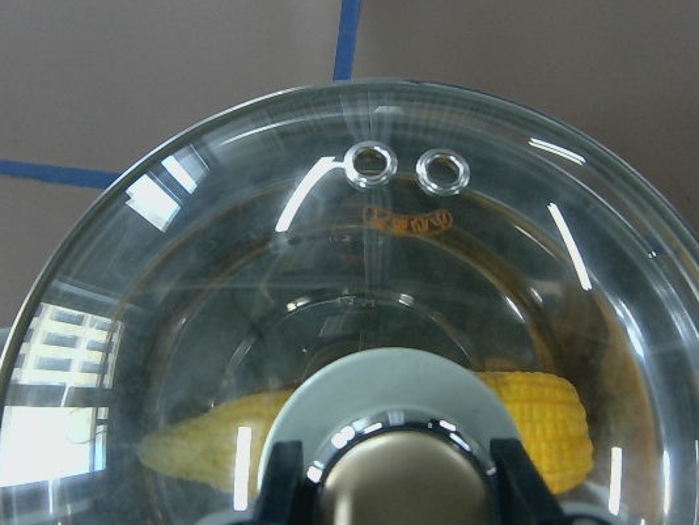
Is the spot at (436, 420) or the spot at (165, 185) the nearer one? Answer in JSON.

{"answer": "spot at (436, 420)"}

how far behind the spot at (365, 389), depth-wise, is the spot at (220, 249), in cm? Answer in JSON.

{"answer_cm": 6.3}

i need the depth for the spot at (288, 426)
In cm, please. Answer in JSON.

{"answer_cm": 15.9}

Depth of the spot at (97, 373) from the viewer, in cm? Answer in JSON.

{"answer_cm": 20.9}

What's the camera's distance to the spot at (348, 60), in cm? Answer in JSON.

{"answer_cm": 34.4}

